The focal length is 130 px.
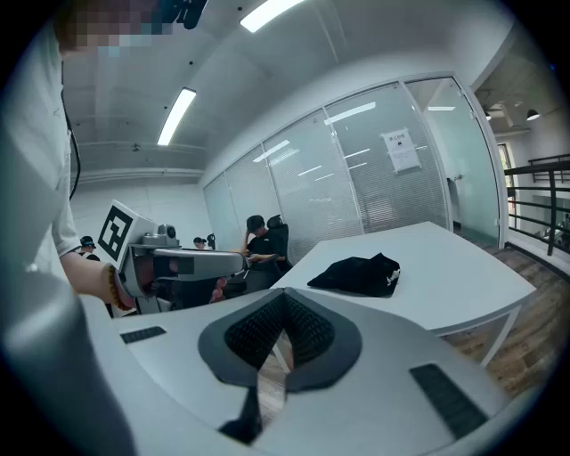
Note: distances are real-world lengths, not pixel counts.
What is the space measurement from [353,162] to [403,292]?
143.7 cm

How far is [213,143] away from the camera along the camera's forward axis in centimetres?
259.5

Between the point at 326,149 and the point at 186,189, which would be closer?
the point at 326,149

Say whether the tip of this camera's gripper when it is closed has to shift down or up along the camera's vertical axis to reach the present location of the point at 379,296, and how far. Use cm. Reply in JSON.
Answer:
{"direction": "down", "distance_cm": 15.7}

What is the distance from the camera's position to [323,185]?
1.58m

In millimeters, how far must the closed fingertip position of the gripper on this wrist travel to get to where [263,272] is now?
1300

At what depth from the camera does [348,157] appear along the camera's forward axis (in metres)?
1.35

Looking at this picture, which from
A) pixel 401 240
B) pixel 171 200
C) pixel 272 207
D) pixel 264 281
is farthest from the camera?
pixel 171 200

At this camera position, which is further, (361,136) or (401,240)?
(361,136)

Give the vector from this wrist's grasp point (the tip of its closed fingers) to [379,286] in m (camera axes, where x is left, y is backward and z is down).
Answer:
(-0.295, -0.246, 0.131)

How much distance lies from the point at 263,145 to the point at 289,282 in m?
2.04

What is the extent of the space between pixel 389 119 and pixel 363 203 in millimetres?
999

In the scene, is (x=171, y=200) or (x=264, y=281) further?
(x=171, y=200)

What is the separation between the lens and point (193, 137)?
2.51 meters

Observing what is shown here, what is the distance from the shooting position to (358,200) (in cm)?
140.2

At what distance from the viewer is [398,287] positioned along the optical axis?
336 millimetres

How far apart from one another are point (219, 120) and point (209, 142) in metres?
0.59

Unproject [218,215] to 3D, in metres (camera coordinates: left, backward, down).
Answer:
(1.549, -2.887, -0.274)

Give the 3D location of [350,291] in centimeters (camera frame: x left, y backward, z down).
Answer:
(-22.0, -41.8, 22.4)

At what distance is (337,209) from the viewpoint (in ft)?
5.09

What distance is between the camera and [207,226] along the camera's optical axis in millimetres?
3116

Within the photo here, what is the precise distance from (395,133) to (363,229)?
3.706 feet

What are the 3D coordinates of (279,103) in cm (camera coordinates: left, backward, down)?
(11.5, -163.5, -187.4)

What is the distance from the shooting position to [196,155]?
302.3 centimetres

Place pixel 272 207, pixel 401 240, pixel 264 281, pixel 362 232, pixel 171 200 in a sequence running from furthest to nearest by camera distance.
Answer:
1. pixel 171 200
2. pixel 272 207
3. pixel 362 232
4. pixel 264 281
5. pixel 401 240

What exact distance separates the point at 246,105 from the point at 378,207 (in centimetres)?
274.1

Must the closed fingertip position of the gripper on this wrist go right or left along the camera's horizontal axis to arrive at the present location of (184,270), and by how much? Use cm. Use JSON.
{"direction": "left", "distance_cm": 10.0}
